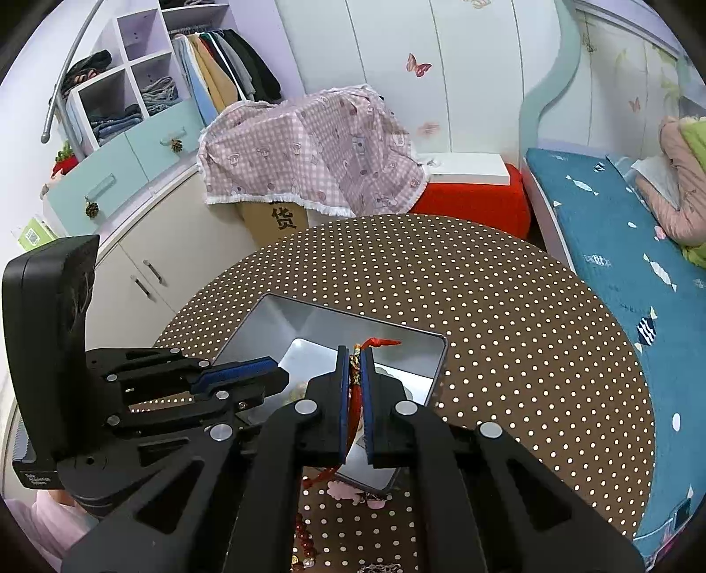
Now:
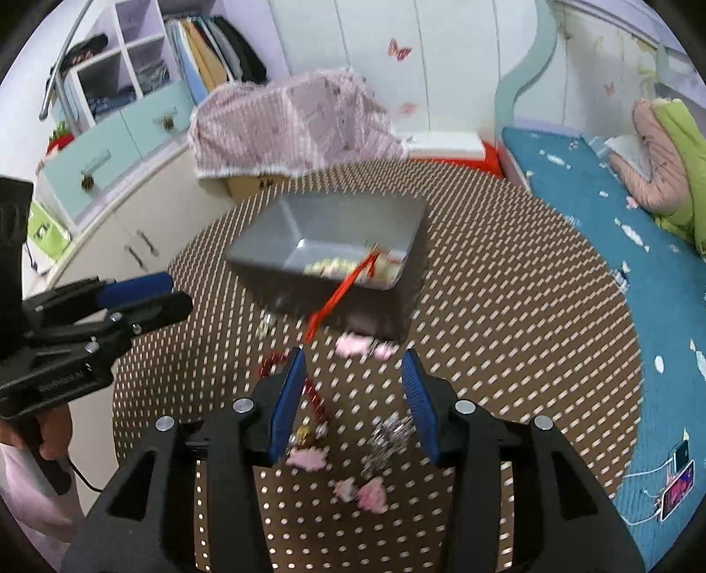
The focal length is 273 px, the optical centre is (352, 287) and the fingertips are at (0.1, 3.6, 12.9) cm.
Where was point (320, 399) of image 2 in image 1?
[308, 534]
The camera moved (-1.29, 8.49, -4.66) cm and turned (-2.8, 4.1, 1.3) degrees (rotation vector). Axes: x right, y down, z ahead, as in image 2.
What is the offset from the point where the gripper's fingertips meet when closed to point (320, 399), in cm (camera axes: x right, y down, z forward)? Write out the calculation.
In image 1: (308, 534)
Lens distortion: too large to triangulate
Estimated depth ≈ 17.8 cm
Right of the camera ≈ -2.3 cm
Down from the camera ≈ 7.9 cm
Offset = (right, down, depth) - fingertips = (-2.3, 7.9, 17.8) - (0.1, 3.6, 12.9) = (-2.4, 4.3, 4.9) cm
Between the fingers? no
